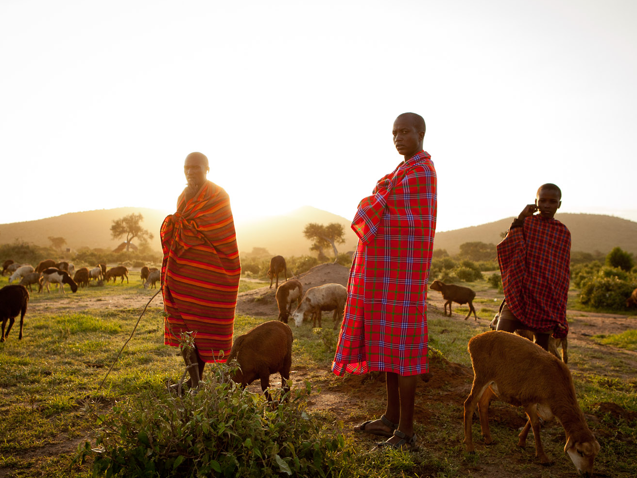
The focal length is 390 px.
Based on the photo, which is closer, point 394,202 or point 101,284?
point 394,202

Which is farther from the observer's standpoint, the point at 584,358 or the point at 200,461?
the point at 584,358

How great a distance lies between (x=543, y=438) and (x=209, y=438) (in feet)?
11.6

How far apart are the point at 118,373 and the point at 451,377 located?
5131 mm

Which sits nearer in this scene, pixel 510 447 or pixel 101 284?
pixel 510 447

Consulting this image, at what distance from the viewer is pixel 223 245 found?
449 cm

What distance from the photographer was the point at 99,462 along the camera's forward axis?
2.40 m

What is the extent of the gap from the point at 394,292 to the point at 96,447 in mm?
2590

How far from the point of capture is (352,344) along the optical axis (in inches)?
147

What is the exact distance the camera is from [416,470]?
3267 millimetres

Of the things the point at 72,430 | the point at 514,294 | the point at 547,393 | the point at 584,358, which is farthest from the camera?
the point at 584,358

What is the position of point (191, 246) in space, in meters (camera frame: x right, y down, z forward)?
(-1.46, 0.09, 4.43)

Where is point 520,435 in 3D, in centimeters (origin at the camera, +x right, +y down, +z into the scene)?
(200, 195, 384)

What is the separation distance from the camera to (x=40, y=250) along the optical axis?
138ft

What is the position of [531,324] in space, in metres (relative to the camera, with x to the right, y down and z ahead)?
(2.57, 1.04, 4.69)

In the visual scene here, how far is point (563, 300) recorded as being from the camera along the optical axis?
475 cm

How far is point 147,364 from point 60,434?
8.70 feet

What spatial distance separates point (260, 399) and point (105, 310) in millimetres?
11311

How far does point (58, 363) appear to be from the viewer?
6547mm

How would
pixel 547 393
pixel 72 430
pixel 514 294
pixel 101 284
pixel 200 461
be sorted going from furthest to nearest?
pixel 101 284 > pixel 514 294 > pixel 72 430 > pixel 547 393 > pixel 200 461

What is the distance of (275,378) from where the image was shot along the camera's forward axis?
6173 millimetres

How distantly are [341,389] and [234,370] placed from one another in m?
3.19

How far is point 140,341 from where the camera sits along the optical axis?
27.8ft
